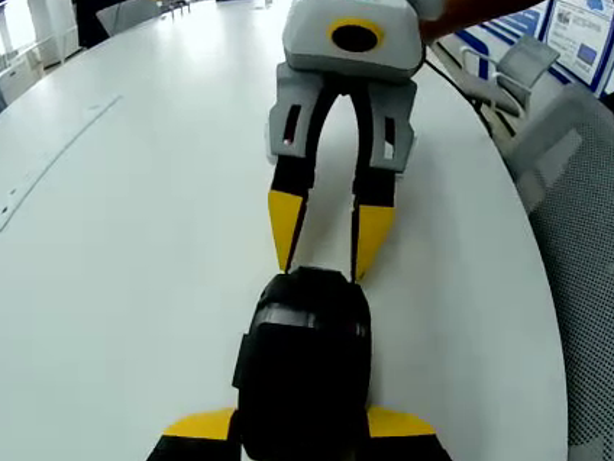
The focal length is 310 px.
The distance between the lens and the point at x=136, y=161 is twelve inches.
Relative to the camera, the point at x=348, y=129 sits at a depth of fourteen inches.
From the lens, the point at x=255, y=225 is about ten inches away.
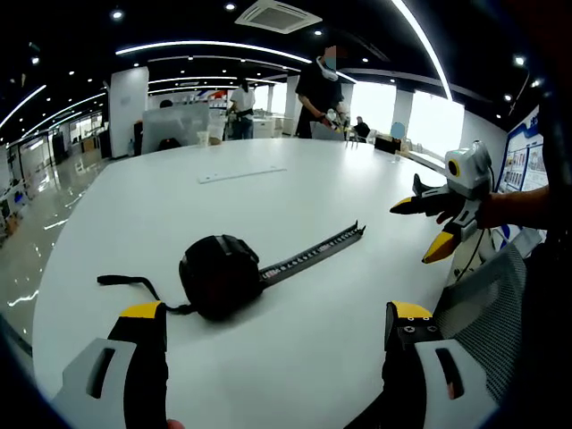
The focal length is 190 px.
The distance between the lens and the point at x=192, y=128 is thirty-nine inches.
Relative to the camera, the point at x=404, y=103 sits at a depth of one hundred fifty-three inches.
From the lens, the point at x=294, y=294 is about nine inches away.
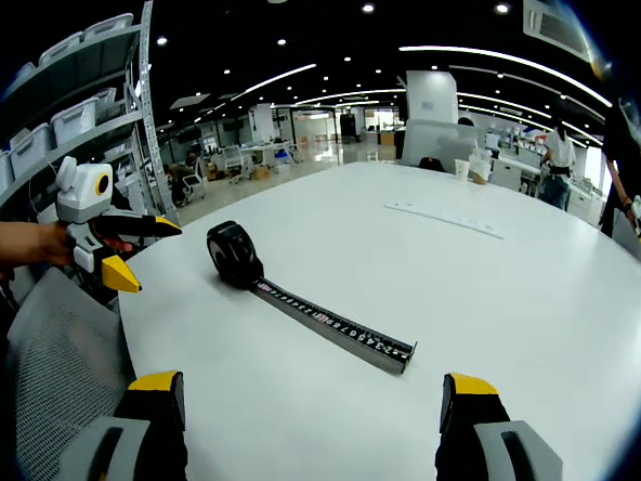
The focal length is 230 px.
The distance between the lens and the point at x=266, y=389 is seven inches.
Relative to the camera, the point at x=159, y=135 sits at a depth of one hundred seventy-six inches.
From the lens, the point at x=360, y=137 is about two hundred fourteen inches away.
